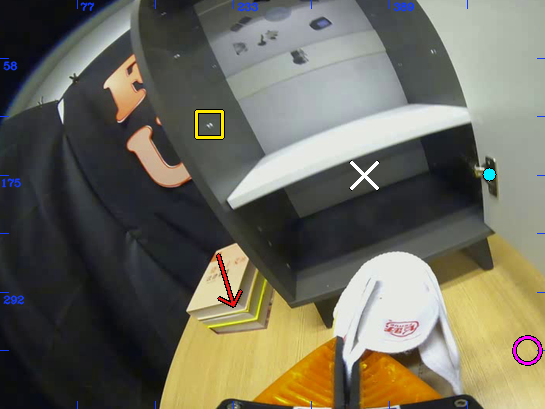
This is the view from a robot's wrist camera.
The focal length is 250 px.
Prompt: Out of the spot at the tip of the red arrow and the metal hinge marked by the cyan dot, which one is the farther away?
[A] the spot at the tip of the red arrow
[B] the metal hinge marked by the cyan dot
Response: [A]

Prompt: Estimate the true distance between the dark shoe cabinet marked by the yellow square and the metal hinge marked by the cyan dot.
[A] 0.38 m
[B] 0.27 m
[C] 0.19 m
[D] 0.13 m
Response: [A]

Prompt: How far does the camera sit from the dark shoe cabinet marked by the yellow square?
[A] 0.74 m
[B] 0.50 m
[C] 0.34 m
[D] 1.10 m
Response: [C]

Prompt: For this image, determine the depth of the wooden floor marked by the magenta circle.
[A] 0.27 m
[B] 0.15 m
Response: [B]

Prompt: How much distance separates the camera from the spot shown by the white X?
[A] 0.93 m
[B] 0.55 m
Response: [B]

